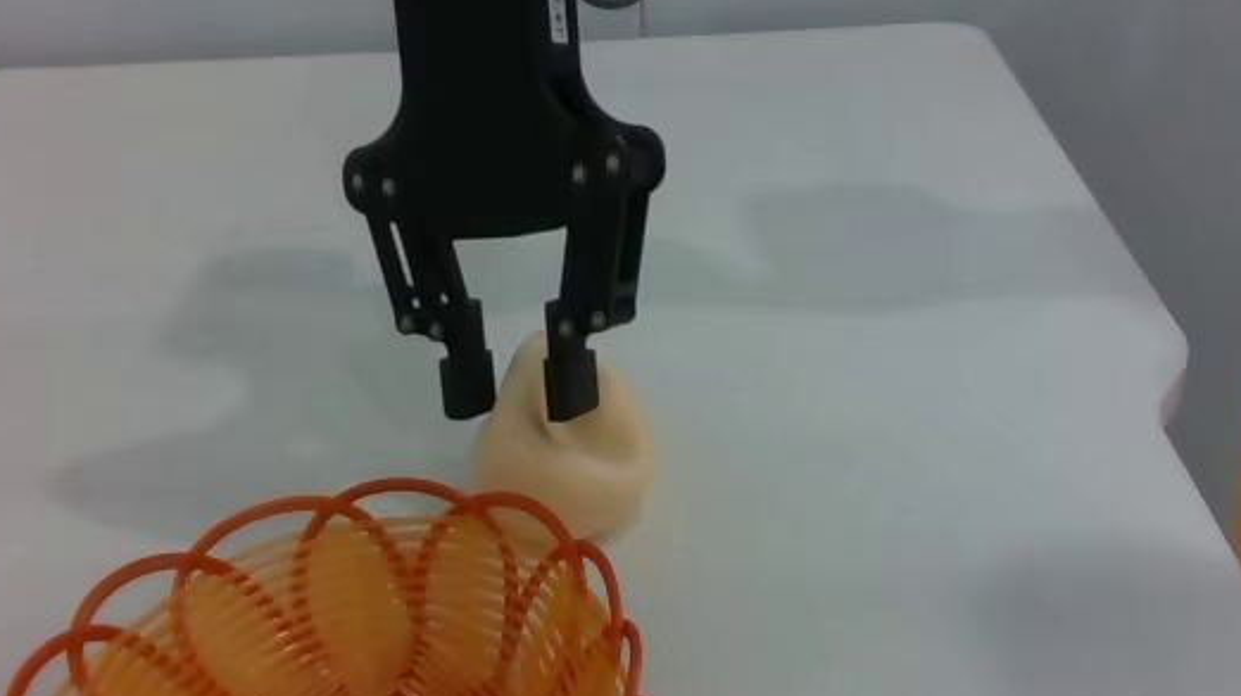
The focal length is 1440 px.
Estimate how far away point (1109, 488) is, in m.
0.436
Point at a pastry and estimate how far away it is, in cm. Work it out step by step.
Position in the image: (588, 457)
Edges: (494, 406), (653, 482)
Apparent size = √((653 - 494)² + (482 - 406)²) = 176 px
True size ≈ 5.4 cm
Distance from the camera = focal length × true size / apparent size = 1440 × 5.4 / 176 = 44.2 cm
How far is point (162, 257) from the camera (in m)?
0.617
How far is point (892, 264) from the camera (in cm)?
57.2
